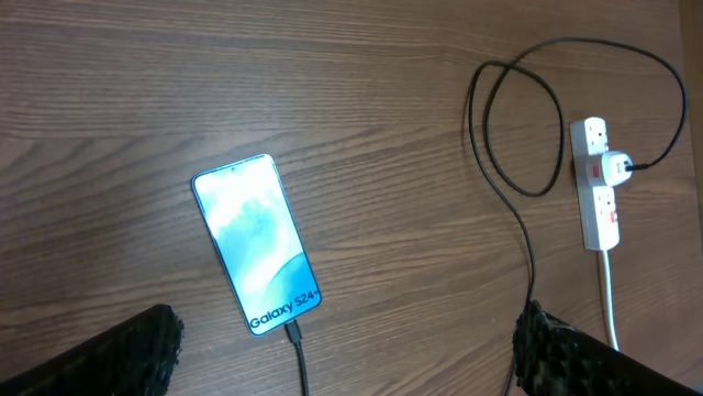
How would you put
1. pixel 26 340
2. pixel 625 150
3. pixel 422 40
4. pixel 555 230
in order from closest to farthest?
pixel 26 340
pixel 422 40
pixel 555 230
pixel 625 150

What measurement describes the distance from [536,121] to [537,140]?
28mm

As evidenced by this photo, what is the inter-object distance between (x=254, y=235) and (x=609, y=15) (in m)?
0.714

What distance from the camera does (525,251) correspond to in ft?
1.659

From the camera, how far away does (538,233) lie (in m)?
0.519

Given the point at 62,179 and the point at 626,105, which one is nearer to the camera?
the point at 62,179

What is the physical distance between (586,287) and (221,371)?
0.552 m

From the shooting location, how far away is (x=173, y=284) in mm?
306

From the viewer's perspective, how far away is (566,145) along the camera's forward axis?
0.555 m

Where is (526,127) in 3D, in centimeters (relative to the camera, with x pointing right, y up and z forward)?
(25.3, 10.4, 51.6)

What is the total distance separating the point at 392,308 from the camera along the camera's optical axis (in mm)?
404

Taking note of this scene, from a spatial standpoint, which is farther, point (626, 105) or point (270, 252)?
point (626, 105)

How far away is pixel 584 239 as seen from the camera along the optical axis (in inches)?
22.39

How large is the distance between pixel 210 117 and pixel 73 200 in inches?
4.98

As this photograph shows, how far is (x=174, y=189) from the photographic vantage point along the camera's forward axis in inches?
12.16

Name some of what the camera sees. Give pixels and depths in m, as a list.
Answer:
- power strip [599,198]: 0.548 m
- small red switch [613,217]: 0.560 m
- plug [615,168]: 0.514 m

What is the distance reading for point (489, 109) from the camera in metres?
0.477

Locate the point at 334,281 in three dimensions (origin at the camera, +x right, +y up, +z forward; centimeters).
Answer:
(-1.9, -8.6, 37.3)
